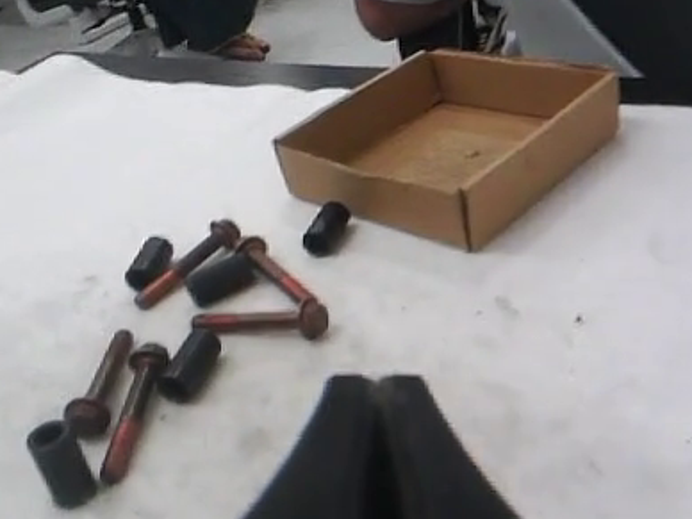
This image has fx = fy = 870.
Operator: From the camera, how far is the standing sleeve at 61,462, in cm?
Robot: From the viewpoint of this photo, the standing sleeve at 61,462 is 36 cm away.
Operator: Taking depth into account, what's the distance between the standing sleeve at 61,462 and point 678,102, in cm?
Robot: Between the standing sleeve at 61,462 and point 678,102, the distance is 42 cm.
Operator: What is the depth separation between point 584,346 and point 678,102, the farther of the two, in cm?
Robot: Measured from the camera, point 678,102 sits behind point 584,346 by 17 cm.
Operator: camera to point 227,461 distance pls
Give it in cm.
Robot: Point 227,461 is at a depth of 37 cm.
Operator: What's the distance to point 186,289 from the camera position, in cm?
Robot: The depth of point 186,289 is 48 cm.
Operator: Point 213,138 — depth, in cm?
Robot: The distance from the camera to point 213,138 is 65 cm.
Operator: Quick one: depth of point 671,370, in cm?
Robot: The z-distance from the camera to point 671,370 is 36 cm.
Operator: How far off is point 102,279 from whoever took this picture, in cm?
Robot: The distance from the camera to point 102,279 is 51 cm.
